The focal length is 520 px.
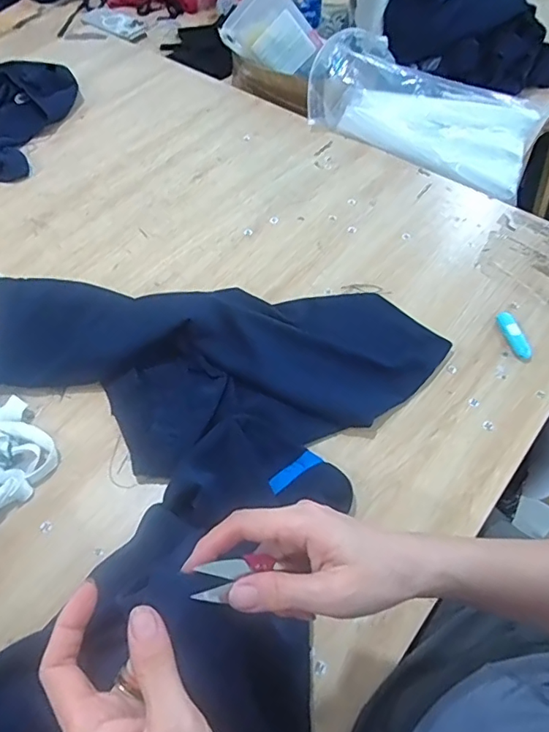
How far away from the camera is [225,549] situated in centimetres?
30.1

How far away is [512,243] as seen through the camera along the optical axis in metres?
0.722

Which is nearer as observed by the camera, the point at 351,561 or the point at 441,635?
the point at 351,561

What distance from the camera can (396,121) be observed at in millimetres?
831

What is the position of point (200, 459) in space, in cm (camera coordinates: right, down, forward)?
(-7.4, 9.4, 52.5)

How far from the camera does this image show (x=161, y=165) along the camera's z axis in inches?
33.33

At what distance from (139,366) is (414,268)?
0.389 metres

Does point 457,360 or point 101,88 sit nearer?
point 457,360

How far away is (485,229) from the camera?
29.06 inches

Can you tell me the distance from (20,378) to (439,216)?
617mm

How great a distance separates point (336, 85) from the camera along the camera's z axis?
0.845 m

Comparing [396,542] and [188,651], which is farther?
[188,651]

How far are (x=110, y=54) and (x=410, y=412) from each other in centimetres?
96.0

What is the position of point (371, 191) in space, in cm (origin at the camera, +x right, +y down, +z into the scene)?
(15.0, -26.9, 79.6)

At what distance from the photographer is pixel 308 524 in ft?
0.981

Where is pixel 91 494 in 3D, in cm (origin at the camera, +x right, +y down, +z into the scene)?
(-19.8, 13.9, 56.2)

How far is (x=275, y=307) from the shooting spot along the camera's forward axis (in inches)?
25.89

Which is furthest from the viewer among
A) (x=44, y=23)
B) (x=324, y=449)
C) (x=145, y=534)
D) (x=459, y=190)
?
(x=44, y=23)

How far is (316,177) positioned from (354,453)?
465mm

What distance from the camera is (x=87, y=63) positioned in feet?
3.398

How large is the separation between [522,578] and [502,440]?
275mm

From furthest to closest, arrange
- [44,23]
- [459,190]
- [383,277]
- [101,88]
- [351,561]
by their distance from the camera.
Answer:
[44,23] → [101,88] → [459,190] → [383,277] → [351,561]

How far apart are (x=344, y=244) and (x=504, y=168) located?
12.27 inches
